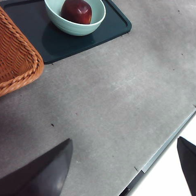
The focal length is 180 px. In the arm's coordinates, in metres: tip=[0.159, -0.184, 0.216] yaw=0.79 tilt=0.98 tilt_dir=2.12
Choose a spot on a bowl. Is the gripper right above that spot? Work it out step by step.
Bowl: at (76, 25)
Going straight down, the gripper lands at: (83, 186)
Gap right in the picture ≈ -0.054 m
Gap up in the picture ≈ 0.259 m
Picture right, in the arm's axes = (cos(yaw), sin(yaw)) = (cos(0.79), sin(0.79)) = (0.704, 0.710)
Picture up, in the arm's axes = (-sin(yaw), cos(yaw)) = (-0.710, 0.704)
Move = gap right × picture right + gap up × picture up = -0.054 × (0.704, 0.710) + 0.259 × (-0.710, 0.704) = (-0.222, 0.144) m
Target = tip + move = (0.159, -0.184) + (-0.222, 0.144) = (-0.063, -0.040) m
Length of the move = √((-0.222)² + 0.144²) = 0.265 m
Lined up (within 0.02 m)? 0.265 ≥ 0.02, so no
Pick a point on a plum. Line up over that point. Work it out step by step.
Plum: at (76, 11)
Going straight down, the gripper lands at: (83, 186)
Gap right in the picture ≈ -0.058 m
Gap up in the picture ≈ 0.299 m
Picture right, in the arm's axes = (cos(yaw), sin(yaw)) = (cos(0.79), sin(0.79)) = (0.704, 0.710)
Picture up, in the arm's axes = (-sin(yaw), cos(yaw)) = (-0.710, 0.704)
Move = gap right × picture right + gap up × picture up = -0.058 × (0.704, 0.710) + 0.299 × (-0.710, 0.704) = (-0.253, 0.169) m
Target = tip + move = (0.159, -0.184) + (-0.253, 0.169) = (-0.094, -0.015) m
Length of the move = √((-0.253)² + 0.169²) = 0.304 m
Lined up before moving (within 0.02 m)? 0.304 ≥ 0.02, so no
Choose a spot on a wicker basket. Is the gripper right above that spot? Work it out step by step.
Wicker basket: at (10, 61)
Going straight down, the gripper lands at: (83, 186)
Gap right in the picture ≈ -0.145 m
Gap up in the picture ≈ 0.177 m
Picture right, in the arm's axes = (cos(yaw), sin(yaw)) = (cos(0.79), sin(0.79)) = (0.704, 0.710)
Picture up, in the arm's axes = (-sin(yaw), cos(yaw)) = (-0.710, 0.704)
Move = gap right × picture right + gap up × picture up = -0.145 × (0.704, 0.710) + 0.177 × (-0.710, 0.704) = (-0.228, 0.022) m
Target = tip + move = (0.159, -0.184) + (-0.228, 0.022) = (-0.069, -0.162) m
Length of the move = √((-0.228)² + 0.022²) = 0.229 m
Lined up (within 0.02 m)? 0.229 ≥ 0.02, so no
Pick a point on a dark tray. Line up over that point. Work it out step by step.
Dark tray: at (53, 41)
Going straight down, the gripper lands at: (83, 186)
Gap right in the picture ≈ -0.094 m
Gap up in the picture ≈ 0.261 m
Picture right, in the arm's axes = (cos(yaw), sin(yaw)) = (cos(0.79), sin(0.79)) = (0.704, 0.710)
Picture up, in the arm's axes = (-sin(yaw), cos(yaw)) = (-0.710, 0.704)
Move = gap right × picture right + gap up × picture up = -0.094 × (0.704, 0.710) + 0.261 × (-0.710, 0.704) = (-0.251, 0.117) m
Target = tip + move = (0.159, -0.184) + (-0.251, 0.117) = (-0.092, -0.067) m
Length of the move = √((-0.251)² + 0.117²) = 0.277 m
Lined up before moving (within 0.02 m)? 0.277 ≥ 0.02, so no
